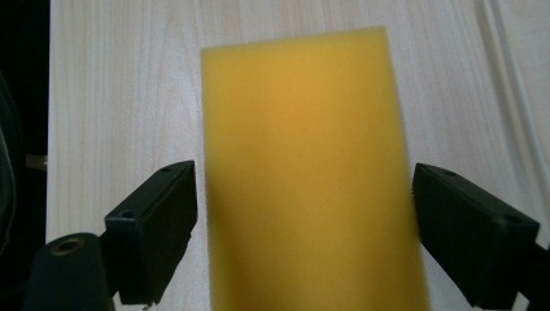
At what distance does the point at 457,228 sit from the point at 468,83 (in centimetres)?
8.8

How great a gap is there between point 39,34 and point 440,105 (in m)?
0.329

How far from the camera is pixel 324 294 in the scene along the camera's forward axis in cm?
7.5

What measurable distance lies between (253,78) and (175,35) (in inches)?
3.46

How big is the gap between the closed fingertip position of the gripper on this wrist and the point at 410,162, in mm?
54

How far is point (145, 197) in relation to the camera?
0.068 m

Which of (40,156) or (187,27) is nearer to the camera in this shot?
(187,27)

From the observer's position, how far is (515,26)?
13.1cm

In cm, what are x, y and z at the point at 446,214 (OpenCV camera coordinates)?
(4.6, 1.6, 7.5)

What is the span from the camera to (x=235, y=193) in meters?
0.081

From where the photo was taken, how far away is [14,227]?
0.231 meters

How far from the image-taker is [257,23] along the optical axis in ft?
0.476

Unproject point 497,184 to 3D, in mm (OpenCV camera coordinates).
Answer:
(96, 13, 120)

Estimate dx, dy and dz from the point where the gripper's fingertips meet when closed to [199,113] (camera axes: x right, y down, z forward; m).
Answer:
(-0.046, -0.027, 0.028)

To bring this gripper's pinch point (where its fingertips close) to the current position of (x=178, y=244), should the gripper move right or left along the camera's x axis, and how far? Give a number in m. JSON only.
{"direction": "left", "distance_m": 0.035}

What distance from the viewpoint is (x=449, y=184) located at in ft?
0.244

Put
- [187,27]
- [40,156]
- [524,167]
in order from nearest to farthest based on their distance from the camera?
[524,167]
[187,27]
[40,156]

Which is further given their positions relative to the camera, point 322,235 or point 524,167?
point 524,167

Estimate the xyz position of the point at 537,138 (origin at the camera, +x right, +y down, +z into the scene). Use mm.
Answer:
(115, -7, 122)

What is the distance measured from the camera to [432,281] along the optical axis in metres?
0.111

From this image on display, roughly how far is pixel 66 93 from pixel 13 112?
0.469 ft

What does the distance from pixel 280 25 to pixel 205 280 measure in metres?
0.129

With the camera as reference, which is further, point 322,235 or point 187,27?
point 187,27

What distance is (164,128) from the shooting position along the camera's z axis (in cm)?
14.1

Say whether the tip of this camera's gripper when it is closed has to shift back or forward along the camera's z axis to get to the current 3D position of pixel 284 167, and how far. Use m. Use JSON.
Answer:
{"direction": "back", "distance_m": 0.032}

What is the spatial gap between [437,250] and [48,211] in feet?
0.554

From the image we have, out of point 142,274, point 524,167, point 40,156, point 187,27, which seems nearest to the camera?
point 142,274
